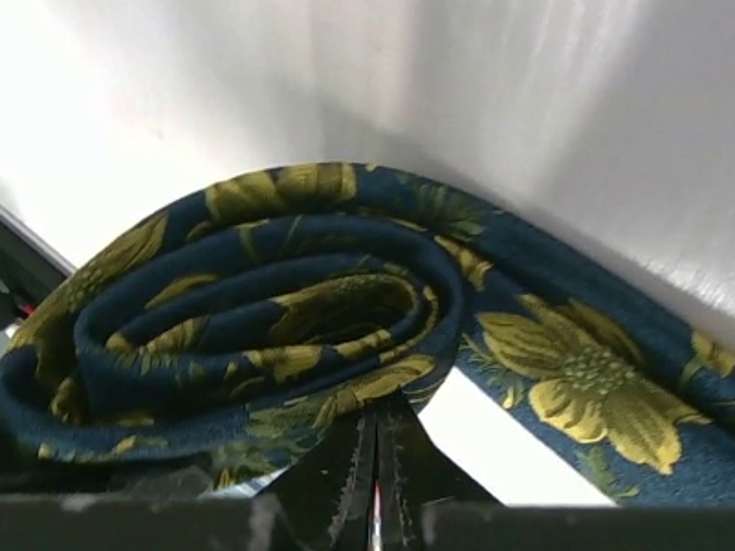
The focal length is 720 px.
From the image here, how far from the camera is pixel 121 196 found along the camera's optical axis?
0.847ft

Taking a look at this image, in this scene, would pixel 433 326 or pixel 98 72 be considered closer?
pixel 433 326

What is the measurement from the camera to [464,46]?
0.119m

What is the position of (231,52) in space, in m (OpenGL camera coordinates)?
(-0.031, 0.051, -0.162)

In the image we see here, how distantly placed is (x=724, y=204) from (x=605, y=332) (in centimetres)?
3.2

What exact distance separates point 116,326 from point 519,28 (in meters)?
0.090

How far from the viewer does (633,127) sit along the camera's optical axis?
106mm

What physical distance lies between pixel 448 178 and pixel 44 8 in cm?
14.6

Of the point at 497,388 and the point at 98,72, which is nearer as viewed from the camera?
the point at 497,388

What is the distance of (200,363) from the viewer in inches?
4.87

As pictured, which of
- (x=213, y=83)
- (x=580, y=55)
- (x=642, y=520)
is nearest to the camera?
(x=642, y=520)

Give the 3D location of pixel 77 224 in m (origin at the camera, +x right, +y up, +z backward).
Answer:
(-0.129, 0.022, -0.310)

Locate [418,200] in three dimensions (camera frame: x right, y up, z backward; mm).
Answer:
(10, 14, -136)

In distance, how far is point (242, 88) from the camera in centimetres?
16.8

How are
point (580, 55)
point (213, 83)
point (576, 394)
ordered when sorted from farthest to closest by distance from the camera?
point (213, 83) > point (576, 394) > point (580, 55)

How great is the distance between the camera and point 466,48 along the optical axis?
11.9 centimetres

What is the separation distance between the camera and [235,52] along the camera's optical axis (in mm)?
161

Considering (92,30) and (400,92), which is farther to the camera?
(92,30)

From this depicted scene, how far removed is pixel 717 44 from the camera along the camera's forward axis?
0.299 feet

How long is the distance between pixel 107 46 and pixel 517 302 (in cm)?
14.2

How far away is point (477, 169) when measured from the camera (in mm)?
133

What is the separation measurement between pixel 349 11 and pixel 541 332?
0.230 feet
